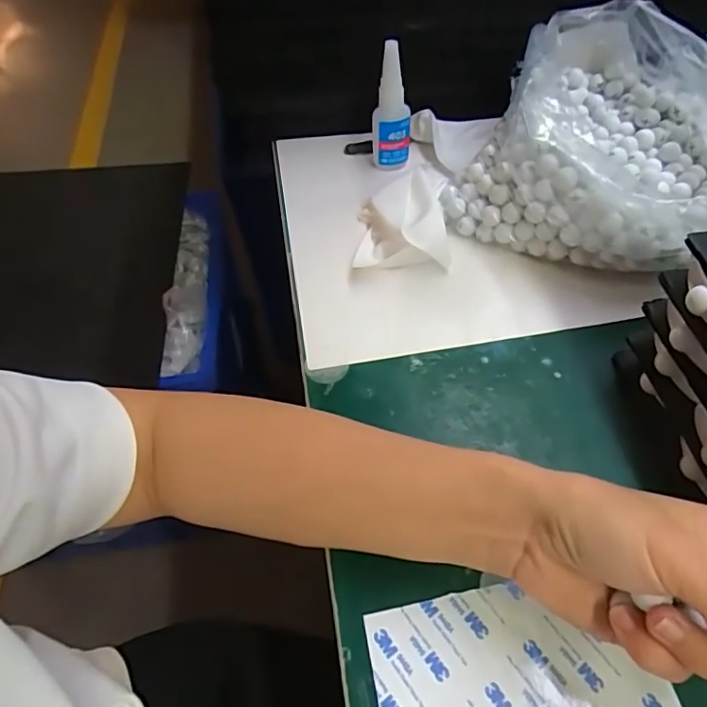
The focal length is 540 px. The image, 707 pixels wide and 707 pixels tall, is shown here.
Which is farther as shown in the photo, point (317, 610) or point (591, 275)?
point (317, 610)

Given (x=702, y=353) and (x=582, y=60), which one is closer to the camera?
(x=702, y=353)

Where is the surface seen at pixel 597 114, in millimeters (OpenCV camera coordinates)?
(223, -218, 471)

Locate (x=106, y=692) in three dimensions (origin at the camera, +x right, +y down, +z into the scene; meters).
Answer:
(-0.145, 0.201, 0.338)

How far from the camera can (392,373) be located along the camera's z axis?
1.212 feet

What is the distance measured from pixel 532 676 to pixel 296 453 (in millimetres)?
155

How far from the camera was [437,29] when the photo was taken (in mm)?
494

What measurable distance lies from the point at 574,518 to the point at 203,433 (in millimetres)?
188

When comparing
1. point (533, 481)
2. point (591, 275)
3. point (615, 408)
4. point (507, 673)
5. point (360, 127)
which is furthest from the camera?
point (360, 127)

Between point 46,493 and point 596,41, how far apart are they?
56.4cm

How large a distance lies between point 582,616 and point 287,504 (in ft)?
0.475

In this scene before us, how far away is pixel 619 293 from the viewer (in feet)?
1.329

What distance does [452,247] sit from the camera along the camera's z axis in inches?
17.65

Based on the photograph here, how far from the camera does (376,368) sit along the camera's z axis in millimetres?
373

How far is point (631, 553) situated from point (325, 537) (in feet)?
0.470

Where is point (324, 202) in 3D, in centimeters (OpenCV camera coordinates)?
(-2.5, -13.8, 49.2)

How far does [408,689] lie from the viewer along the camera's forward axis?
0.836 feet

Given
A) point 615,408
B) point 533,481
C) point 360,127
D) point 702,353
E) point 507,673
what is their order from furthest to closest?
1. point 360,127
2. point 615,408
3. point 702,353
4. point 507,673
5. point 533,481

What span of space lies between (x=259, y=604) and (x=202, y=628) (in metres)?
0.047

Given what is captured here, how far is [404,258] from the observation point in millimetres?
425

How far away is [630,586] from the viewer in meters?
0.201

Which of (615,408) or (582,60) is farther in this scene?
(582,60)

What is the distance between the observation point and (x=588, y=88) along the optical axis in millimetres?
497
